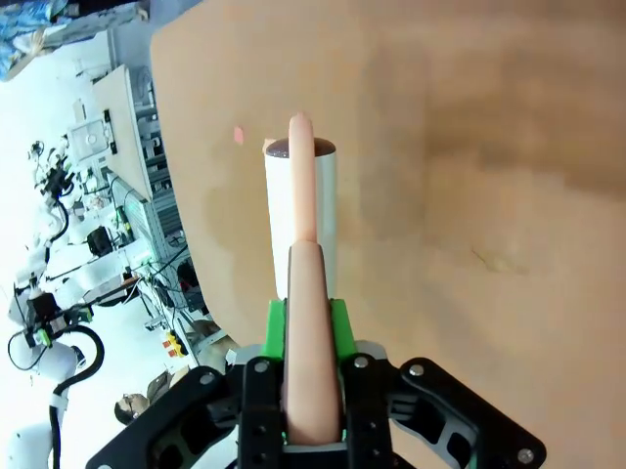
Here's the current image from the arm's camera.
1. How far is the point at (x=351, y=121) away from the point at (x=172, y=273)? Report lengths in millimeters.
1548
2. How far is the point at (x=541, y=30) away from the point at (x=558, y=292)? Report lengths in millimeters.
150
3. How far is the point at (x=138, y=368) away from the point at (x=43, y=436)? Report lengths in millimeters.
3218
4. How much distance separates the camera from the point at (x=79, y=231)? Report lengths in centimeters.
206.0
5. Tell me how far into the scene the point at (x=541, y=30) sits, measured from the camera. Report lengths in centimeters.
13.1
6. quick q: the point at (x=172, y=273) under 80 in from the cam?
Yes
